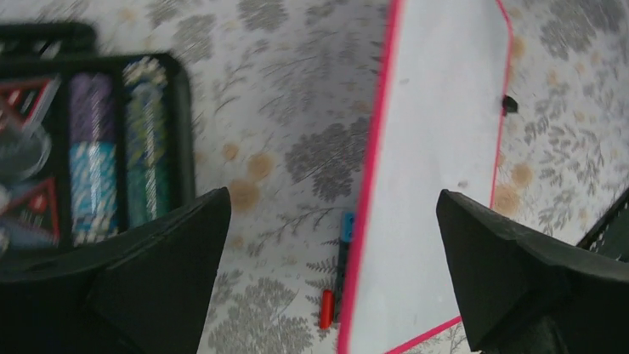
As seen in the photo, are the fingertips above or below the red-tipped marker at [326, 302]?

The fingertips appear above the red-tipped marker at [326, 302] in the photo.

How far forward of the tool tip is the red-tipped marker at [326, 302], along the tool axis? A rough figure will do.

Approx. 58 mm.

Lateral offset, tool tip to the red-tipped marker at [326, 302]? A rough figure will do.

Probably 13 mm to the left.

